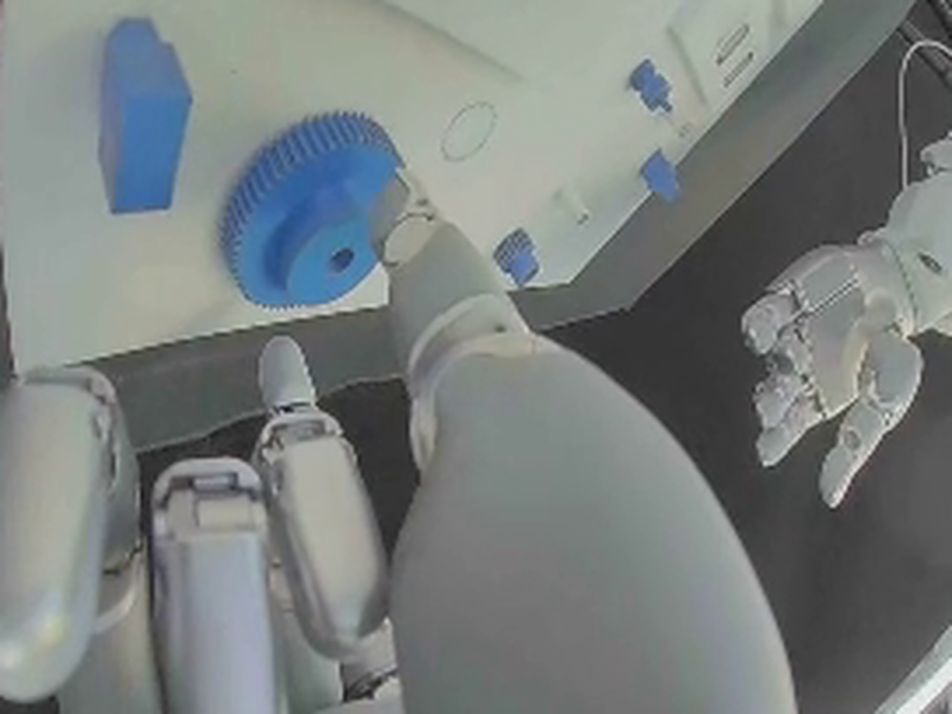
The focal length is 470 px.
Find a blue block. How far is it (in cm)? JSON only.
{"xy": [141, 92], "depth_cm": 5.9}
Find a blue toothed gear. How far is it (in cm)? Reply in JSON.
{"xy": [295, 225], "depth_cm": 12.0}
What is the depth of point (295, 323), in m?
0.210
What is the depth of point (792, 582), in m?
0.831
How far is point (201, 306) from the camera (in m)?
0.148
